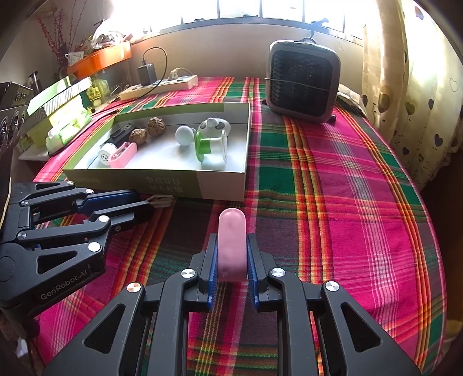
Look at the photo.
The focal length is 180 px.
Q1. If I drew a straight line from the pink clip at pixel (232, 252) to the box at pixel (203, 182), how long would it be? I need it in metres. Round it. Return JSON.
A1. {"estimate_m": 0.07}

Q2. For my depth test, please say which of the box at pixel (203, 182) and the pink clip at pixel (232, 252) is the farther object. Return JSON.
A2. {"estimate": "box"}

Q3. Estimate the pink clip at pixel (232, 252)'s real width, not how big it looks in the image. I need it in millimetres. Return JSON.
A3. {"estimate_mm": 17}

